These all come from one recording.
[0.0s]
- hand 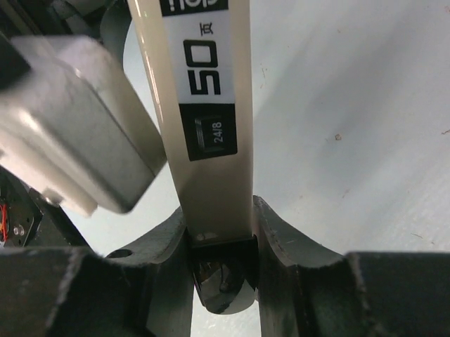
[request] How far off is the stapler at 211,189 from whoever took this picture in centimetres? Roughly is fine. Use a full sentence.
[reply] The distance between the lens and the stapler at 211,189 is 9 cm.
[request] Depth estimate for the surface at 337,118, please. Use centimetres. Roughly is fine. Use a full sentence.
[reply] The distance from the camera to the surface at 337,118 is 18 cm.
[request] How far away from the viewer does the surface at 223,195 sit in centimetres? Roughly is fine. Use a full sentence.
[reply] Looking through the camera, the surface at 223,195 is about 10 cm away.
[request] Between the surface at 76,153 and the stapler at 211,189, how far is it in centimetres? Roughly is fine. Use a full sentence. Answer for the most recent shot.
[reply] Taking depth into account, the stapler at 211,189 and the surface at 76,153 are 4 cm apart.
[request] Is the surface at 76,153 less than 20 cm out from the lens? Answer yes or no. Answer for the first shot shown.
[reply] yes
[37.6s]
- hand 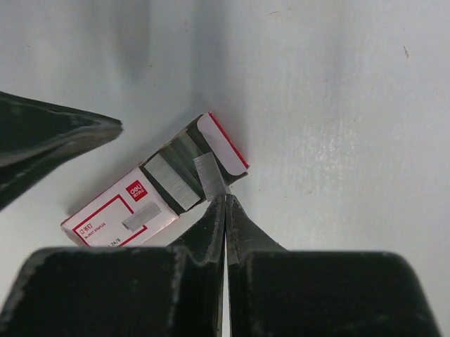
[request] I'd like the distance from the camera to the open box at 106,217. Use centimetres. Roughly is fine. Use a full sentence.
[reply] From the look of it, the open box at 106,217 is 17 cm from the camera.
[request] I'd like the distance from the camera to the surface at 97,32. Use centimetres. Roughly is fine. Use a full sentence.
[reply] The camera is separated from the surface at 97,32 by 15 cm.
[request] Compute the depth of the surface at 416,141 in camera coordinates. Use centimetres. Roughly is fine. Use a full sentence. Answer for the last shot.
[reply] Looking through the camera, the surface at 416,141 is about 15 cm away.
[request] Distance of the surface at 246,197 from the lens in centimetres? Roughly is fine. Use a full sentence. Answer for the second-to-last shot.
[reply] The depth at the surface at 246,197 is 10 cm.
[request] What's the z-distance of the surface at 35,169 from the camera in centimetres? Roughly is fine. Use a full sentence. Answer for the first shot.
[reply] The surface at 35,169 appears at a camera distance of 7 cm.
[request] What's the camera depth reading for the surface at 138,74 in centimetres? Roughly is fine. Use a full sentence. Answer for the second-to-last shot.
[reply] From where the picture was taken, the surface at 138,74 is about 26 cm away.
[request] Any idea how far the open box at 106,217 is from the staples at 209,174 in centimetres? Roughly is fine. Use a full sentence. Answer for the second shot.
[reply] The direct distance between the open box at 106,217 and the staples at 209,174 works out to 7 cm.
